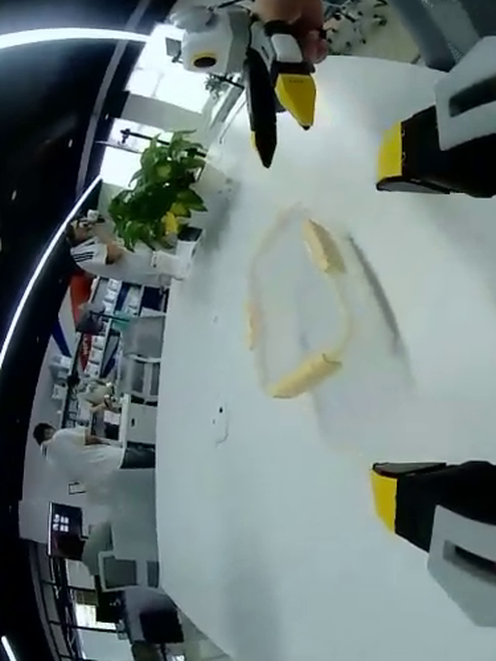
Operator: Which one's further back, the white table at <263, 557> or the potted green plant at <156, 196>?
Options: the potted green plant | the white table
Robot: the potted green plant
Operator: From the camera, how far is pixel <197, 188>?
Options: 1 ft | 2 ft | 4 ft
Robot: 2 ft
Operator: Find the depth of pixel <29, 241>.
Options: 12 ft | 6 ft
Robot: 12 ft
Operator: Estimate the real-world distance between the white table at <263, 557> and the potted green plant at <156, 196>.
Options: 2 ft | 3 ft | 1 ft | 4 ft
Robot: 3 ft
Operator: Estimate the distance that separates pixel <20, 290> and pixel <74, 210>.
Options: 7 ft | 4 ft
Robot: 7 ft
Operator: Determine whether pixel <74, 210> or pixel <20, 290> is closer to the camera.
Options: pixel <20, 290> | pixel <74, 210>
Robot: pixel <20, 290>
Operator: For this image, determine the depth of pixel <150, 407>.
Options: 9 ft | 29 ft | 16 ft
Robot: 9 ft
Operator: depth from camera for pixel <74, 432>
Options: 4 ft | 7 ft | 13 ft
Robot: 7 ft
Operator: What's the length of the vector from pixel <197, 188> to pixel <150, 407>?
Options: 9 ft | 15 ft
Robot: 9 ft
